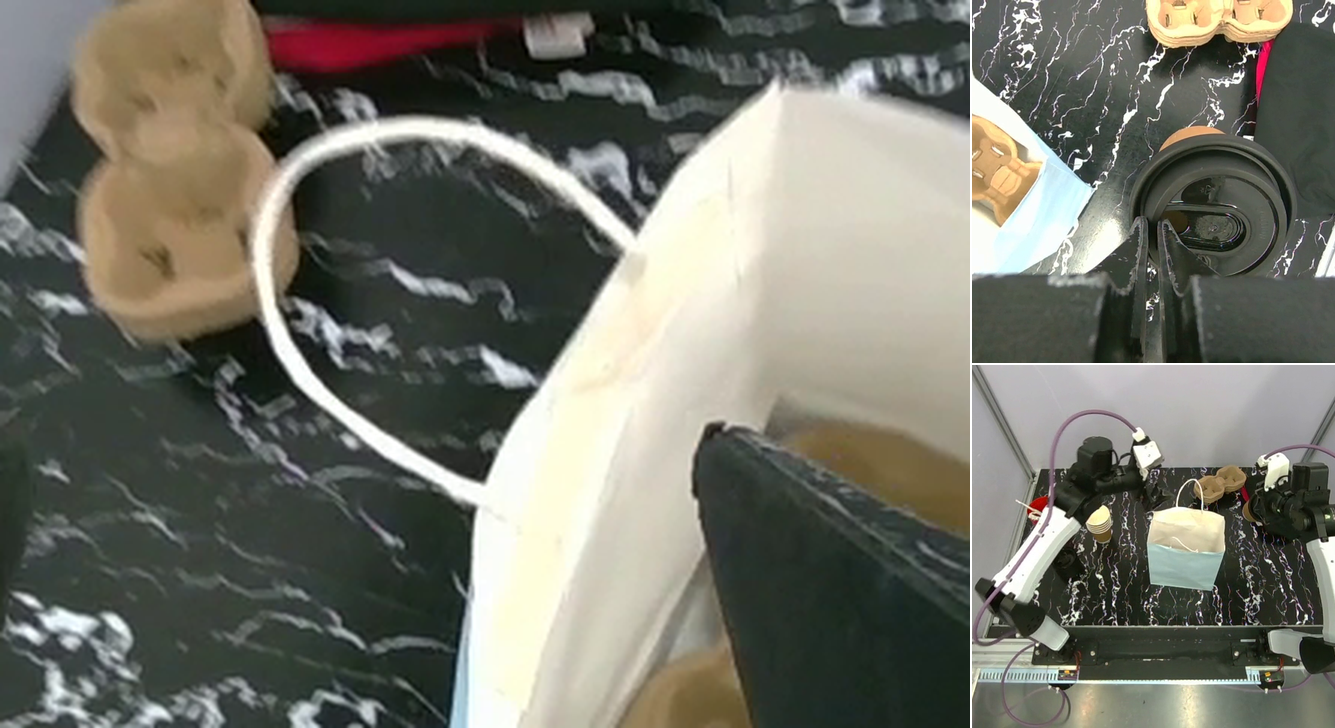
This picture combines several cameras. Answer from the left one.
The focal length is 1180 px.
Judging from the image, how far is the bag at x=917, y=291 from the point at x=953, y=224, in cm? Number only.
4
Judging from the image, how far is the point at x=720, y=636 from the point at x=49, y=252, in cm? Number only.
43
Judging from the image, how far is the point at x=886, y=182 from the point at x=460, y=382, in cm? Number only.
29
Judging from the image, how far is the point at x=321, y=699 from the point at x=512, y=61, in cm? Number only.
36
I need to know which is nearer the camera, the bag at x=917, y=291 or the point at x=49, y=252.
bag at x=917, y=291
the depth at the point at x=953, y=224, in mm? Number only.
345
